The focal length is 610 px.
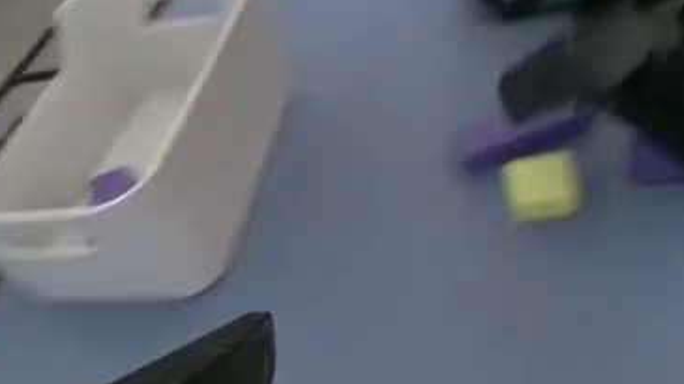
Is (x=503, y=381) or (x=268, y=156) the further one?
(x=268, y=156)

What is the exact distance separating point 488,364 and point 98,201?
238 mm

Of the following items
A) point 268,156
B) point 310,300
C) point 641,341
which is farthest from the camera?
point 268,156

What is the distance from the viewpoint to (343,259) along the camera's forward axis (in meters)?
0.314

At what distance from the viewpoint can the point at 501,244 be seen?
0.288 m

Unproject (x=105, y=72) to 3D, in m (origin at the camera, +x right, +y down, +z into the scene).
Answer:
(-0.158, -0.081, 0.445)

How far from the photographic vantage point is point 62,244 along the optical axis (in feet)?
0.996

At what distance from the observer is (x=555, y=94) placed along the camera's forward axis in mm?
210

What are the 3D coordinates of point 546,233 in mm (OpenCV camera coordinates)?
(100, 20, 283)

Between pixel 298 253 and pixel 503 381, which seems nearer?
pixel 503 381

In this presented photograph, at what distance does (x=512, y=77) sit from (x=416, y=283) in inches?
4.40

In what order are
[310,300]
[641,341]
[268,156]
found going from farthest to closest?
[268,156], [310,300], [641,341]

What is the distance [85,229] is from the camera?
0.916 ft

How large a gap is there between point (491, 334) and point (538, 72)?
0.115m

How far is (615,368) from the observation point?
0.228m

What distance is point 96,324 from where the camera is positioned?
1.111 ft

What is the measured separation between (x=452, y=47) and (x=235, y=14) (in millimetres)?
146

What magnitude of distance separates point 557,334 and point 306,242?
0.143 m

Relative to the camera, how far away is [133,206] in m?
0.270

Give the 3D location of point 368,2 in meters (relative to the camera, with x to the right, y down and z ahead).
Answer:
(0.022, -0.145, 0.477)

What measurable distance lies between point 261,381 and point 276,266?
228mm

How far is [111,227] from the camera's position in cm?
27.7
